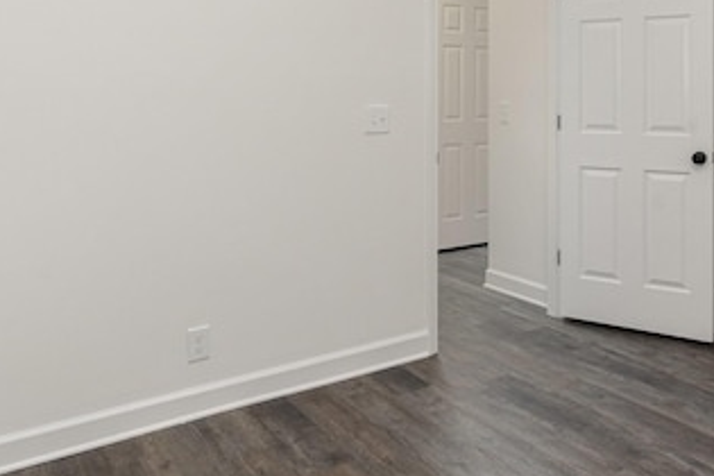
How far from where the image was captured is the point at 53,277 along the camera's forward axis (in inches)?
111

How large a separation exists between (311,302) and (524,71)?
189cm

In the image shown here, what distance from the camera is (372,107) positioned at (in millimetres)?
3255

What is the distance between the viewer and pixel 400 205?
3396 millimetres

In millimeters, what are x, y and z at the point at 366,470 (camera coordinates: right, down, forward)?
(51, 762, 2569)

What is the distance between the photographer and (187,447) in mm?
2858

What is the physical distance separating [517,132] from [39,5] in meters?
2.58

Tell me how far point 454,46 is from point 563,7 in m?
2.09

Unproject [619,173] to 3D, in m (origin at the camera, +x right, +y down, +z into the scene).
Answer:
(1.37, -0.33, 3.59)

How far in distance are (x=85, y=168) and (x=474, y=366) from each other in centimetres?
182

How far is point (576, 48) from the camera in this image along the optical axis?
3649 mm

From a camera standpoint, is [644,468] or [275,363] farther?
[275,363]

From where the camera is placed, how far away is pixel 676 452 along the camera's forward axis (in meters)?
2.47

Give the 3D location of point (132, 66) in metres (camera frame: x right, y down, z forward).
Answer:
(-0.80, -0.64, 2.80)

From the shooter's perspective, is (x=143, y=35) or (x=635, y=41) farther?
(x=635, y=41)

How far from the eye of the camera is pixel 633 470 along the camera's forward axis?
2392mm

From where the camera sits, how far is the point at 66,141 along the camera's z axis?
275cm

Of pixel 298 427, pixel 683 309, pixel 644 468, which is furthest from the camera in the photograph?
pixel 683 309

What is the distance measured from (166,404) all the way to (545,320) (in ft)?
6.45

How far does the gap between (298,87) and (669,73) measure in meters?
1.80

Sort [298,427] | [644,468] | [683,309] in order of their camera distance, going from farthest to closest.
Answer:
1. [683,309]
2. [298,427]
3. [644,468]

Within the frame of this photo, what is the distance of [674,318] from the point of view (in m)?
3.50

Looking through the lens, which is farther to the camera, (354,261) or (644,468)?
(354,261)
